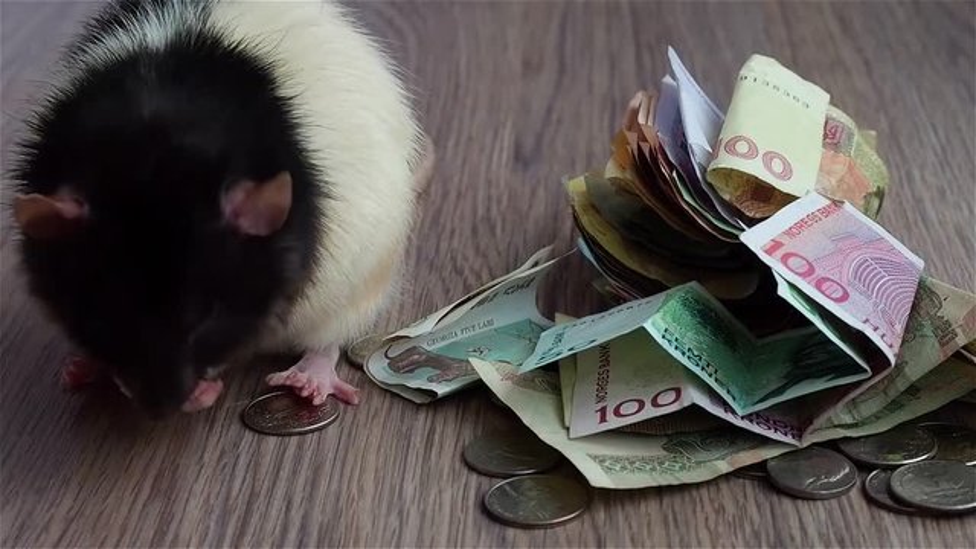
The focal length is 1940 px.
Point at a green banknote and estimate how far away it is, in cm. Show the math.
Location: (712, 349)
Endpoints: (542, 334), (868, 374)
Apparent size = sqrt((868 - 542)^2 + (374 - 334)^2) = 328 px
Real size ≈ 8.1 cm
Distance from the camera = focal length * real size / apparent size = 1940 * 8.1 / 328 = 47.9 cm
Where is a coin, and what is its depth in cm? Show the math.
Location: (537, 500)
Endpoints: (485, 504), (589, 497)
Apparent size = sqrt((589 - 485)^2 + (504 - 497)^2) = 104 px
Real size ≈ 2.4 cm
Distance from the camera = focal length * real size / apparent size = 1940 * 2.4 / 104 = 44.8 cm
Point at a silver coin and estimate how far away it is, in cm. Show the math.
Location: (891, 447)
Endpoints: (841, 450), (937, 444)
Apparent size = sqrt((937 - 841)^2 + (450 - 444)^2) = 96 px
Real size ≈ 2.3 cm
Distance from the camera = focal length * real size / apparent size = 1940 * 2.3 / 96 = 46.5 cm
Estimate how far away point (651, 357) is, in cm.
47.6
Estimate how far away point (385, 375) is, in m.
0.504
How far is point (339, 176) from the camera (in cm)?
48.3
